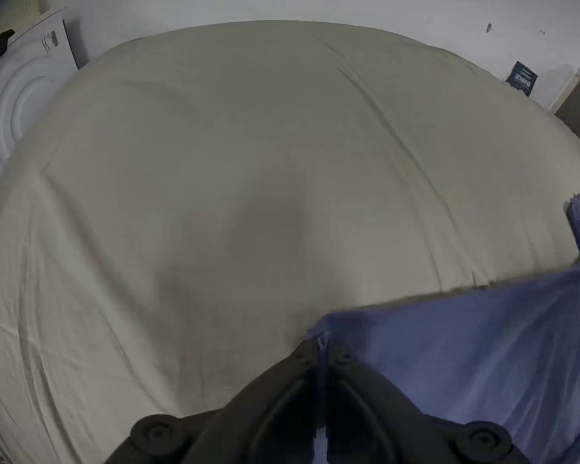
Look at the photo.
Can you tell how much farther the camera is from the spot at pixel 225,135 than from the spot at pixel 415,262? about 56 millimeters
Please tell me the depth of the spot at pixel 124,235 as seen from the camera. about 150 millimeters
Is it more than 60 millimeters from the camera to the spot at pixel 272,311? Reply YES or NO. YES
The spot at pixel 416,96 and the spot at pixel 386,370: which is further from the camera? the spot at pixel 416,96
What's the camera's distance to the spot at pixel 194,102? about 229 millimeters
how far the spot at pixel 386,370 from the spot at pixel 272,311 about 89 millimeters
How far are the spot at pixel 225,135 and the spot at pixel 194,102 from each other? about 88 millimeters
